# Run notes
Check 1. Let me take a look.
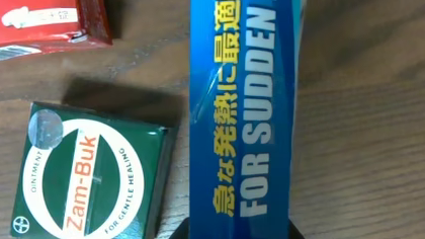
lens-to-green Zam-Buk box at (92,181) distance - 15 centimetres
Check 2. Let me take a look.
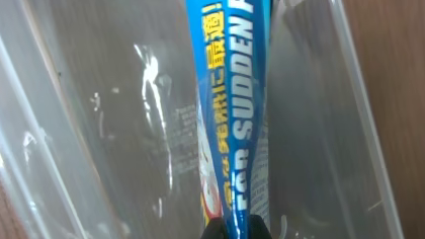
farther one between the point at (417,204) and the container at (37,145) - The point at (417,204)
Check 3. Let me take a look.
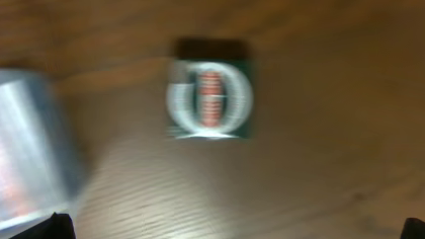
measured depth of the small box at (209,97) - 25 centimetres
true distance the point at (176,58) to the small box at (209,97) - 5 centimetres
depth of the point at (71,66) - 27 centimetres
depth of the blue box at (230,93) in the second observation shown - 8 centimetres
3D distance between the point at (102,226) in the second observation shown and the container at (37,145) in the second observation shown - 6 centimetres
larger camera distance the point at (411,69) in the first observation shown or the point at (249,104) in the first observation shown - The point at (411,69) in the first observation shown
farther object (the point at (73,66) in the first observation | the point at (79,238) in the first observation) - The point at (73,66) in the first observation
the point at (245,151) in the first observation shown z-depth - 7 centimetres
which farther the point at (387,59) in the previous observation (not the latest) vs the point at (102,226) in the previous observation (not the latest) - The point at (387,59) in the previous observation (not the latest)
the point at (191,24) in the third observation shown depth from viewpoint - 26 centimetres
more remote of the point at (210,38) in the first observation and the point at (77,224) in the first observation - The point at (77,224) in the first observation
